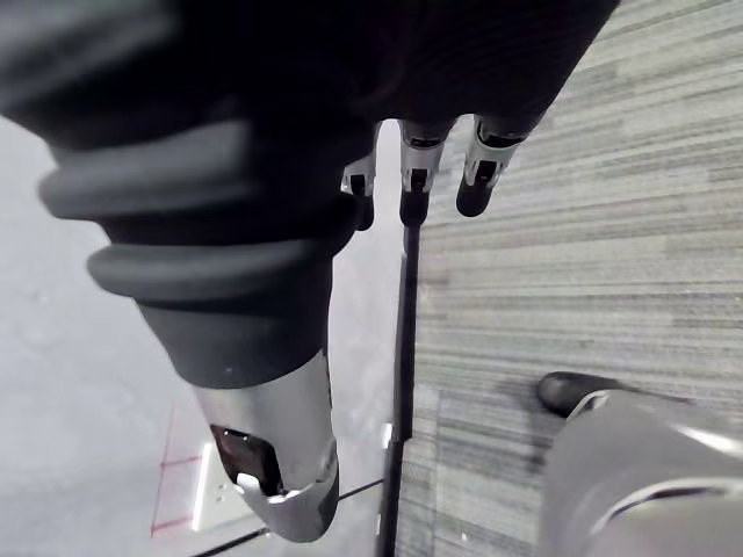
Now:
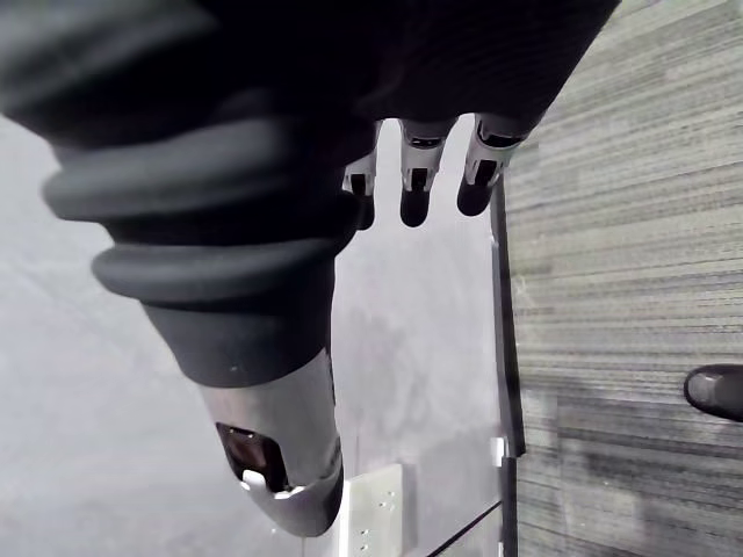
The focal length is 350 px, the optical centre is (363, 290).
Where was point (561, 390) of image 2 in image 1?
[443, 385]
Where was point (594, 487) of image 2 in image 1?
[460, 470]
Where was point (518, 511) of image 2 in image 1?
[401, 488]
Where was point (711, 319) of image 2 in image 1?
[558, 334]
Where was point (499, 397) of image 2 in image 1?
[393, 389]
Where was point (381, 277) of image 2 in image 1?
hidden
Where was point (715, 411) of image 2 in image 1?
[557, 410]
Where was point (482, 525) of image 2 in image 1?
[360, 498]
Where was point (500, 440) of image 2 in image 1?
[389, 425]
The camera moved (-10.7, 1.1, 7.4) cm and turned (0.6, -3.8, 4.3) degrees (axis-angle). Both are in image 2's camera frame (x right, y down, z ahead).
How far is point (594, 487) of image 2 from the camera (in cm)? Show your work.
Same point in image 1: (460, 470)
Lens distortion: small
Corrected for the turn = (460, 470) rotated by (-0.6, 3.8, -4.3) degrees = (500, 470)
Disparity in x = 500 - 594 = -94 px
Pixels from centre = 500 - 363 = 137 px
Depth = (focal length · move right - pixels from centre · move ahead) / disparity = (350 · (-10.7) - 137 · 7.4) / (-94) = (-3745 - 1013.8) / (-94) = -4758.8 / (-94) = 50.6 cm
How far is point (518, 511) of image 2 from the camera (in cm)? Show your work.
Same point in image 1: (401, 488)
Lens distortion: small
Corrected for the turn = (401, 488) rotated by (-0.6, 3.8, -4.3) degrees = (440, 491)
Disparity in x = 440 - 518 = -78 px
Pixels from centre = 440 - 363 = 77 px
Depth = (focal length · move right - pixels from centre · move ahead) / disparity = (350 · (-10.7) - 77 · 7.4) / (-78) = (-3745 - 569.8) / (-78) = -4314.8 / (-78) = 55.3 cm
